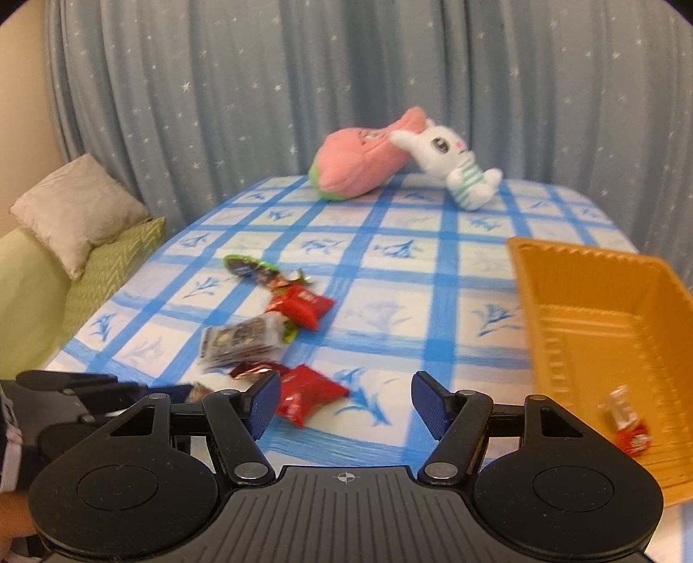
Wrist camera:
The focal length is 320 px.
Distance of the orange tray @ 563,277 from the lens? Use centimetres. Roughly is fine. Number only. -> 28
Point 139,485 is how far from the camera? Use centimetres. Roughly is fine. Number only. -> 5
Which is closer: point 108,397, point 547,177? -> point 108,397
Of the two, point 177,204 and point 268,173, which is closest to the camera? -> point 268,173
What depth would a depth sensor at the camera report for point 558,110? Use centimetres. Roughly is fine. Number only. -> 54
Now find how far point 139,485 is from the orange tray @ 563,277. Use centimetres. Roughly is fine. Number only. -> 35
